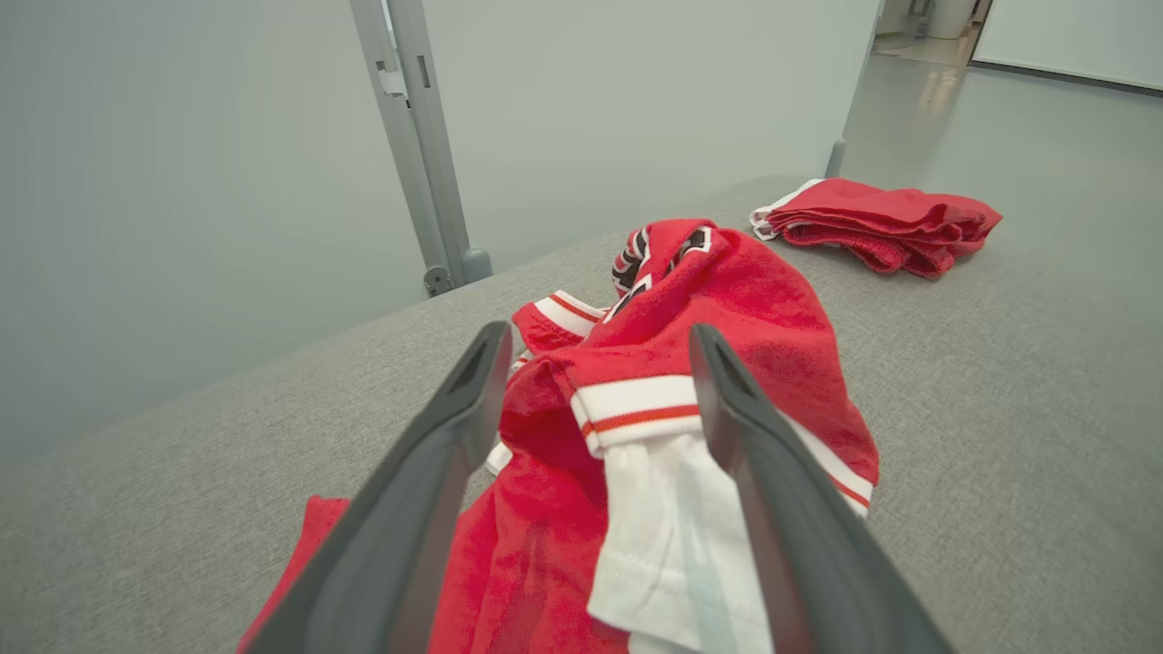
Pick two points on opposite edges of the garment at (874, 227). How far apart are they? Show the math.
True span: about 19.4 cm
Edge pixels: (755, 210), (984, 243)
Span in the image = sqrt((984 - 755)^2 + (243 - 210)^2) = 231 px
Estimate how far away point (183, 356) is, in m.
0.505
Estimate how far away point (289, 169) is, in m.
0.485
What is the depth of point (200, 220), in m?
0.458
